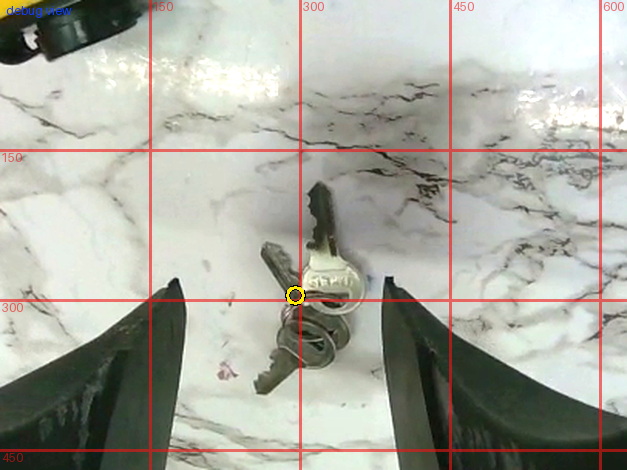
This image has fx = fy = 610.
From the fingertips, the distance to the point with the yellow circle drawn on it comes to 3 cm.
